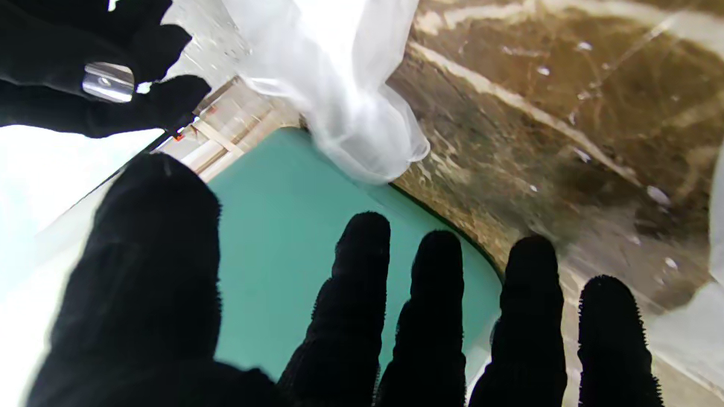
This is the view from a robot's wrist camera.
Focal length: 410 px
[request] Depth to the spot at pixel (624,44), please.
[reply] 8.8cm
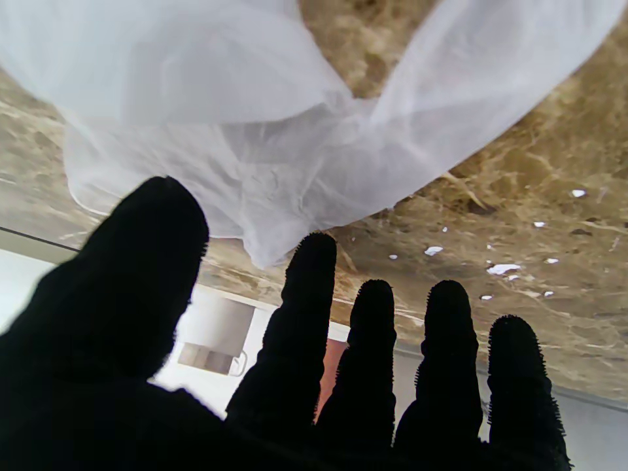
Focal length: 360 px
[request] Depth to the spot at pixel (619,115), please.
[reply] 8.7cm
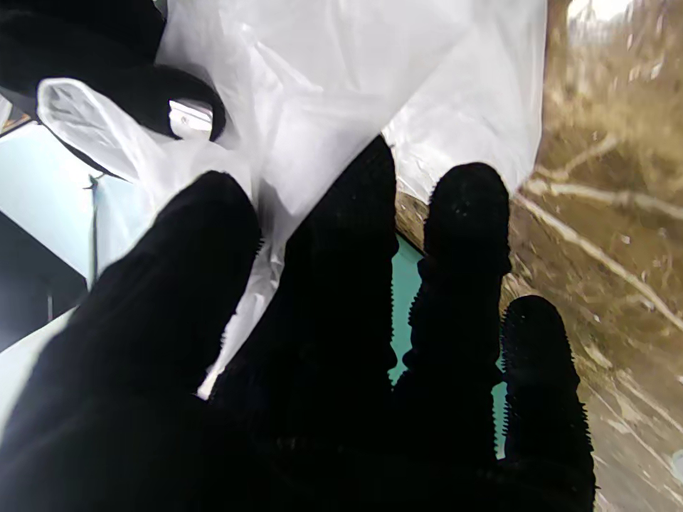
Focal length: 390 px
[request] Depth to the spot at pixel (513,79), please.
[reply] 14.7cm
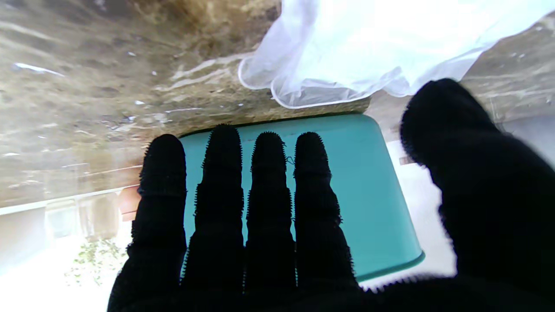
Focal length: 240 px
[request] Depth to the spot at pixel (379,147), please.
[reply] 23.7cm
